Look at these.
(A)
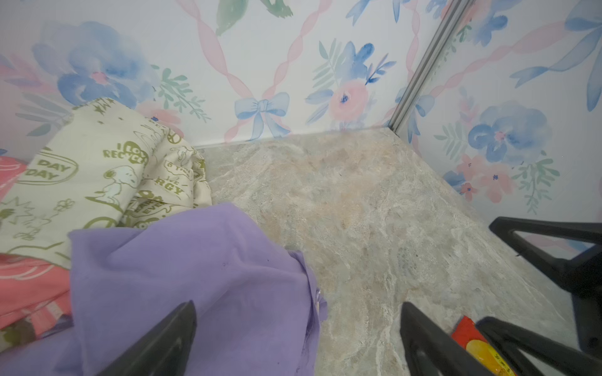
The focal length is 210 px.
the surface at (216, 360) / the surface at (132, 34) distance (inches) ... 18
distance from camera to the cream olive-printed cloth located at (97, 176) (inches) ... 9
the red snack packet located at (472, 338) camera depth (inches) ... 13
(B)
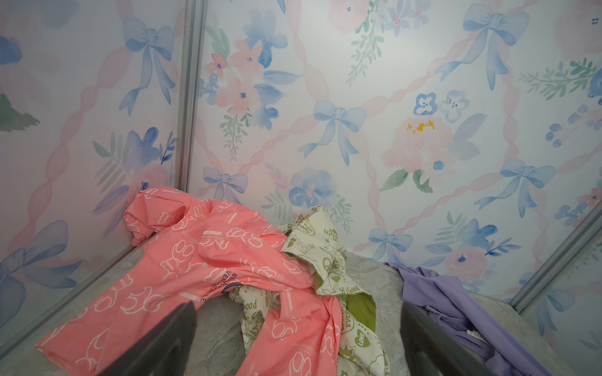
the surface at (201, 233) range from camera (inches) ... 18
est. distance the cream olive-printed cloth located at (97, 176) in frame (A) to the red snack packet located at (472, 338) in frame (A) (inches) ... 21
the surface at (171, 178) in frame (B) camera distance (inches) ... 25
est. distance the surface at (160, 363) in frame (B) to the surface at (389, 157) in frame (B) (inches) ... 25
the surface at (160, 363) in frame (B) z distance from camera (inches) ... 3
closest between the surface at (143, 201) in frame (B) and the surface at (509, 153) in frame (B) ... surface at (143, 201) in frame (B)
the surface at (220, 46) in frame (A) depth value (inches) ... 16
